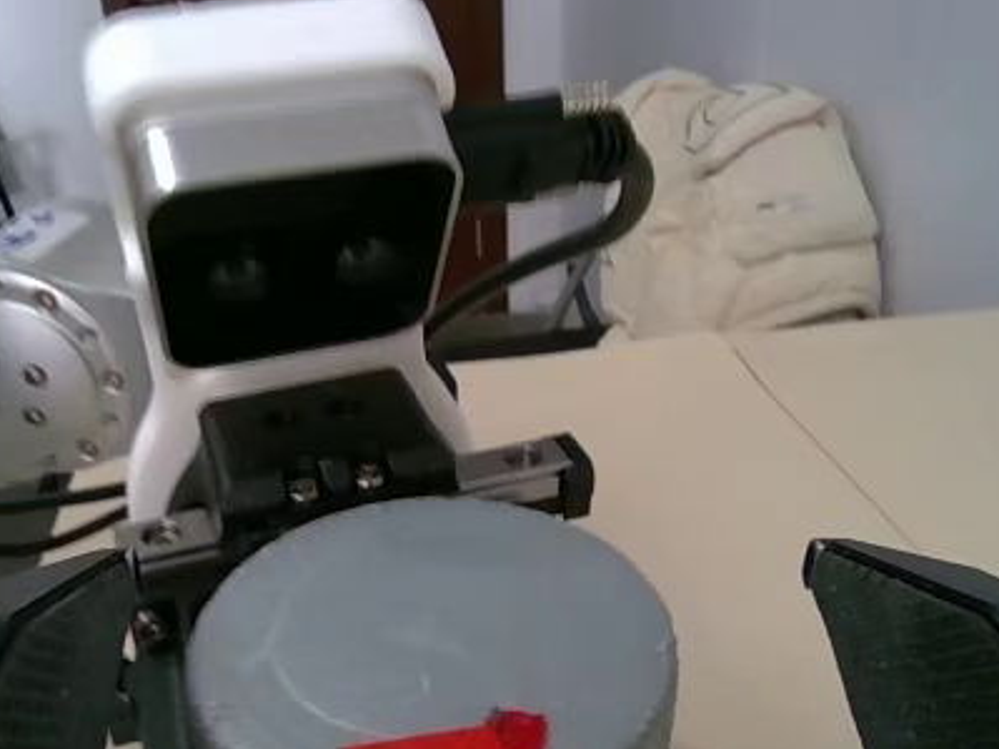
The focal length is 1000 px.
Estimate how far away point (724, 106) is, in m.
1.036
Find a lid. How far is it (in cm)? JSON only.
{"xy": [396, 619], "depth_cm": 9.2}
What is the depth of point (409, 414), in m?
0.154
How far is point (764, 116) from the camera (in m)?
0.997
